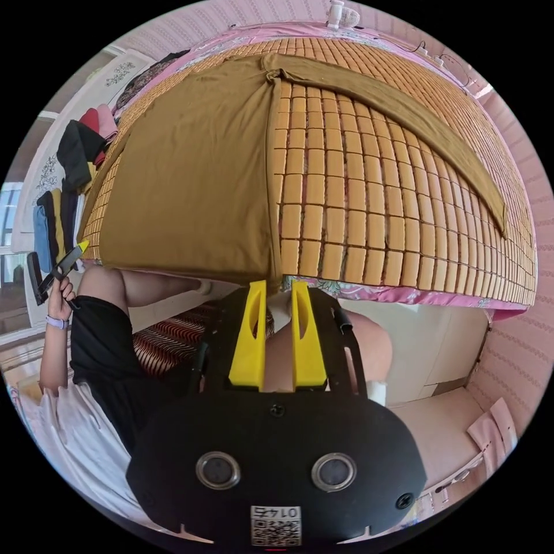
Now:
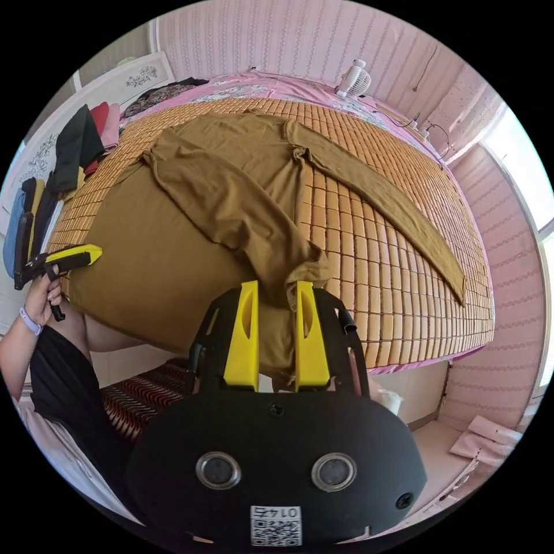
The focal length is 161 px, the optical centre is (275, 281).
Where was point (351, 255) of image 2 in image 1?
[340, 150]
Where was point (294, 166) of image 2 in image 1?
[269, 86]
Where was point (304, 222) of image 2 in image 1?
[280, 128]
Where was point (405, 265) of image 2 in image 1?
[420, 164]
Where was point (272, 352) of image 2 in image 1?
[250, 258]
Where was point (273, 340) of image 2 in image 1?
[250, 245]
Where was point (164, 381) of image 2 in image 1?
[194, 320]
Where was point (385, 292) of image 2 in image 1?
[391, 190]
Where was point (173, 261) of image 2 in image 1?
[167, 197]
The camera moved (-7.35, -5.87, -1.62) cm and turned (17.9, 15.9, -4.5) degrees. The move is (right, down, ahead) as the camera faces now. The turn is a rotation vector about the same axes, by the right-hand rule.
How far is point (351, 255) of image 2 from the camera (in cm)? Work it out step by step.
In image 1: (340, 150)
Lens distortion: too large to triangulate
Estimated depth ≈ 22.0 cm
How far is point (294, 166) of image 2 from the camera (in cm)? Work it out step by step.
In image 1: (269, 86)
Lens distortion: too large to triangulate
Estimated depth ≈ 24.5 cm
